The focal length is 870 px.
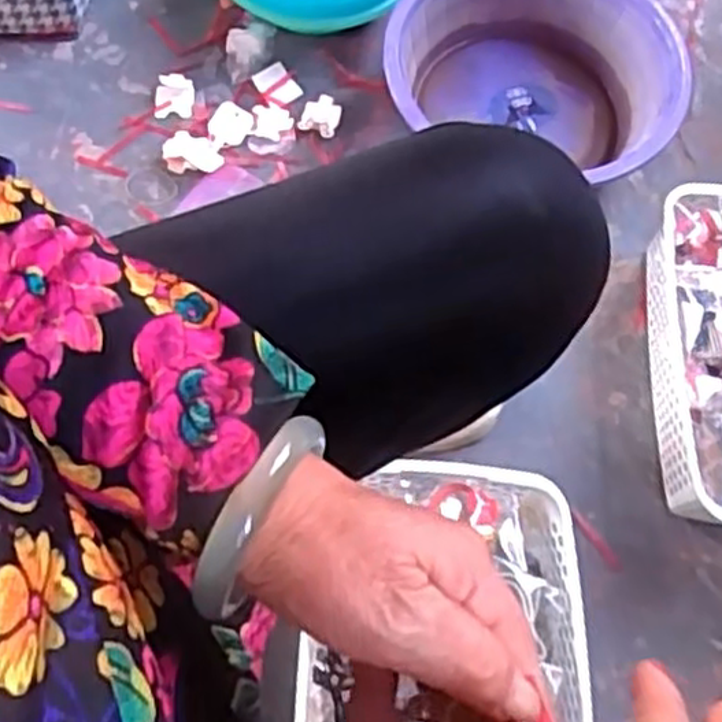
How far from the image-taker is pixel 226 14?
0.945 meters

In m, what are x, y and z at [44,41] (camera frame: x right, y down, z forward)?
(-0.364, -0.364, 0.926)

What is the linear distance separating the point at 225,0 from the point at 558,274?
2.335 ft

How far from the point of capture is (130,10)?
3.116ft

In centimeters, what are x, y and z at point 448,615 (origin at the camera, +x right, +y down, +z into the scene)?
(2.6, 7.6, 29.6)

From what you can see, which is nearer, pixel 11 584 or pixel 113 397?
pixel 11 584

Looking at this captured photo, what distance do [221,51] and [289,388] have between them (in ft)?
2.321

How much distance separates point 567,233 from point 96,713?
25.6 cm

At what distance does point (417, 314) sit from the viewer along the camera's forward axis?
0.388 metres

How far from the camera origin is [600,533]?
0.804m

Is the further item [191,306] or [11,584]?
[191,306]

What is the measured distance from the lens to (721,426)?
73.2 cm

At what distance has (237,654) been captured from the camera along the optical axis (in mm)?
388

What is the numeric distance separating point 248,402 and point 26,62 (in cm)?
78.6

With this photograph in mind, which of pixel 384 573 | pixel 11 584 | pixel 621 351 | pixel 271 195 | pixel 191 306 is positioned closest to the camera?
pixel 11 584

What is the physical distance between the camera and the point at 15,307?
0.988ft

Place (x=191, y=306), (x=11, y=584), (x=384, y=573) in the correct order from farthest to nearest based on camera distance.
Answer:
1. (x=191, y=306)
2. (x=384, y=573)
3. (x=11, y=584)

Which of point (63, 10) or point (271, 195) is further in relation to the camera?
point (63, 10)

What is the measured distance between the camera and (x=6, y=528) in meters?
0.221

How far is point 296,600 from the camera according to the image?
0.975ft

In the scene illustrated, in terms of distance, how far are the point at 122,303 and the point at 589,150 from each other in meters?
0.716

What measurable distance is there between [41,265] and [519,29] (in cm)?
75.8

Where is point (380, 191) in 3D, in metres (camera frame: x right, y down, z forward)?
(0.008, -0.076, 0.376)
